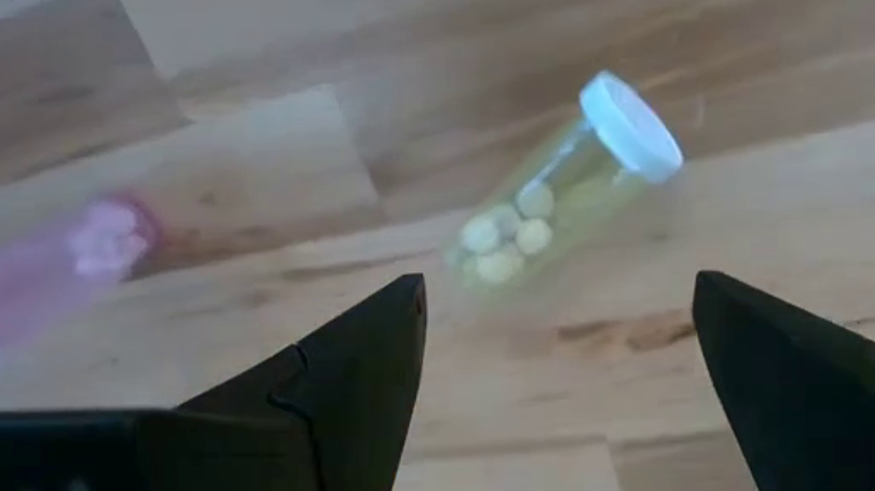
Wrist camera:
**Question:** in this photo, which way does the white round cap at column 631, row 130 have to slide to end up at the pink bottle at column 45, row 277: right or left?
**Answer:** left

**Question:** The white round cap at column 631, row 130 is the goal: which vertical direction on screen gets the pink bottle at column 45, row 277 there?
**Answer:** up

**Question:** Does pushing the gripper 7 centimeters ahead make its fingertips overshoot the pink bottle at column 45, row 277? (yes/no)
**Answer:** yes

